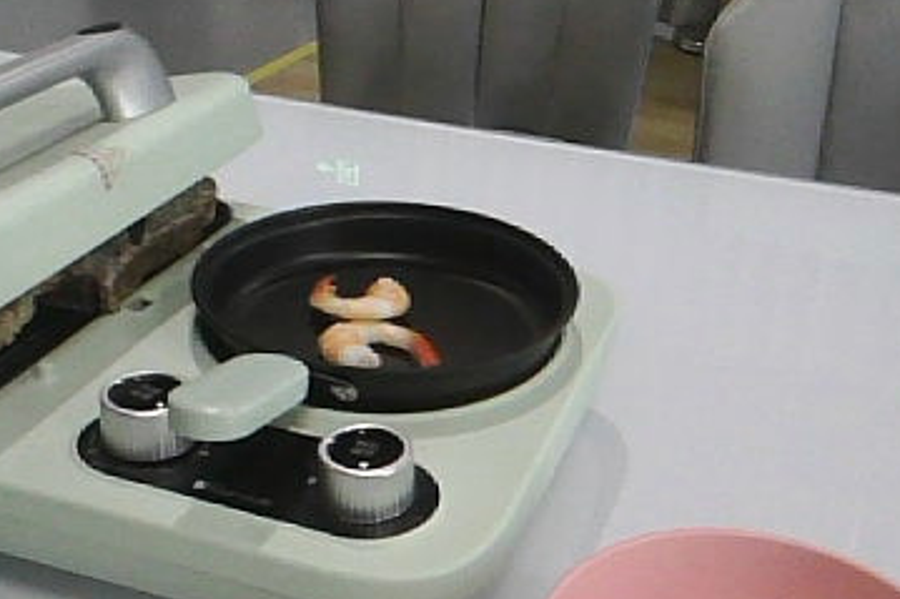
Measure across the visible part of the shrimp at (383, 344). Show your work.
True size ≈ 4.7 cm
Edges: (319, 344), (434, 344)
Apparent size = 434 - 319 = 115 px
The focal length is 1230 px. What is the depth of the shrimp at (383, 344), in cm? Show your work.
Depth = focal length × true size / apparent size = 1230 × 4.7 / 115 = 50.3 cm
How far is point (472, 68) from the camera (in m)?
1.817
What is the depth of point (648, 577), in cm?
40.5
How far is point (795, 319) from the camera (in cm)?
67.9
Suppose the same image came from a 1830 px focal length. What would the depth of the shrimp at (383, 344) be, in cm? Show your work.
Depth = focal length × true size / apparent size = 1830 × 4.7 / 115 = 74.8 cm
